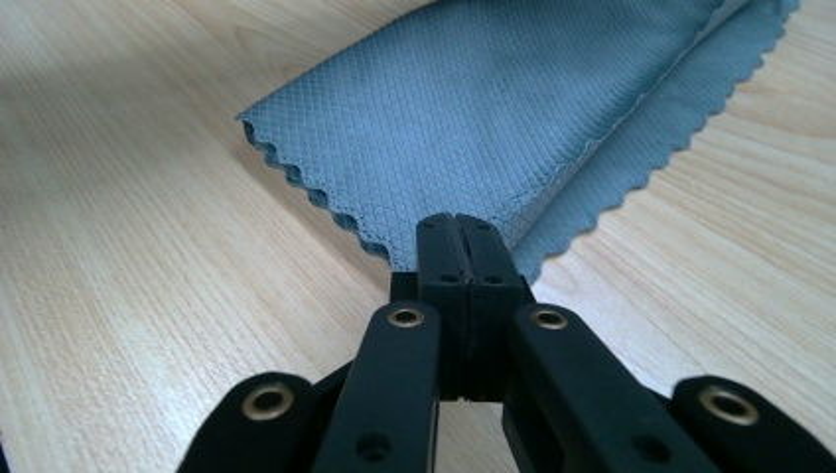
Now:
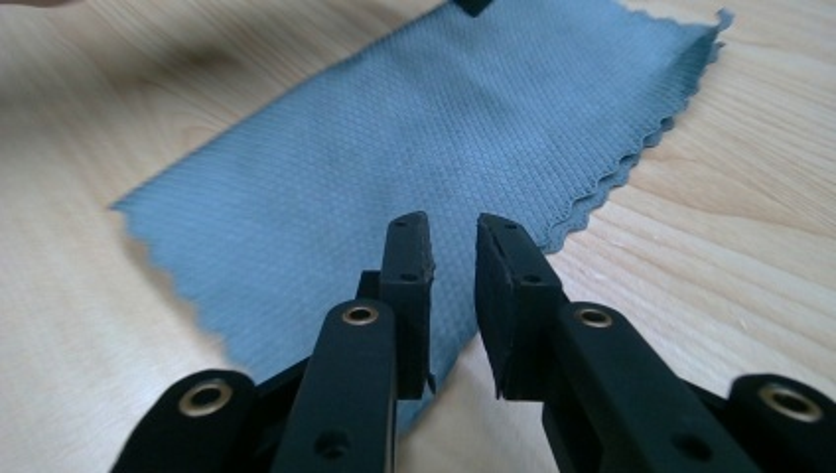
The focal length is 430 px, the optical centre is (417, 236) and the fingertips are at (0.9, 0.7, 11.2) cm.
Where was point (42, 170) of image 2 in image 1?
[150, 101]
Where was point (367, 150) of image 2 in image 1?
[465, 77]
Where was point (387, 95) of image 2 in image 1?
[481, 31]
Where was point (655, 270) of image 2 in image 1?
[763, 185]
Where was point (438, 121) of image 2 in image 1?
[530, 56]
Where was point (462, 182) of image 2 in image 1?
[559, 107]
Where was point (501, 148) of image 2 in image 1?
[594, 81]
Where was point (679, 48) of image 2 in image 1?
out of view
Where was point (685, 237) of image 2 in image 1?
[789, 156]
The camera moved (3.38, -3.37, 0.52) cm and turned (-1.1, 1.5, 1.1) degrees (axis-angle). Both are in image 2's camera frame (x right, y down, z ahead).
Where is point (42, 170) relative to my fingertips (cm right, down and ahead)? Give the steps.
Same point in image 1: (150, 101)
Lens distortion: small
Corrected for the turn = (150, 101) rotated by (1.1, -1.5, -1.1) degrees = (130, 95)
Disparity in x = 130 - 42 = 88 px
Pixels from centre = 130 - 417 = -287 px
Depth = (focal length * move right - pixels from centre * move ahead) / disparity = (430 * 3.38 - (-287) * 0.52) / 88 = (1453.4 - (-149.24)) / 88 = 1602.64 / 88 = 18.2 cm
Right of the camera = (x - centre x) * depth / focal length = (42 - 417) * 18.2 / 430 = -15.9 cm
Down from the camera = (y - centre y) * depth / focal length = (170 - 236) * 18.2 / 430 = -2.8 cm
From the fingertips = (right, down, depth) - fingertips = (-15.9, -2.8, 18.2) - (0.9, 0.7, 11.2) = (-16.8, -3.5, 7.0) cm
Would the fingertips close on that exact spot? no
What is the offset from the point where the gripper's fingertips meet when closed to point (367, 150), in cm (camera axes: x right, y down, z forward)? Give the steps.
Same point in image 1: (465, 77)
Lens distortion: small
Corrected for the turn = (465, 77) rotated by (1.1, -1.5, -1.1) degrees = (451, 67)
Disparity in x = 451 - 367 = 84 px
Pixels from centre = 451 - 417 = 34 px
Depth = (focal length * move right - pixels from centre * move ahead) / disparity = (430 * 3.38 - 34 * 0.52) / 84 = (1453.4 - 17.68) / 84 = 1435.72 / 84 = 17.1 cm
Right of the camera = (x - centre x) * depth / focal length = (367 - 417) * 17.1 / 430 = -2.0 cm
Down from the camera = (y - centre y) * depth / focal length = (150 - 236) * 17.1 / 430 = -3.4 cm
From the fingertips = (right, down, depth) - fingertips = (-2.0, -3.4, 17.1) - (0.9, 0.7, 11.2) = (-2.9, -4.1, 5.9) cm
Would the fingertips close on that exact spot? no
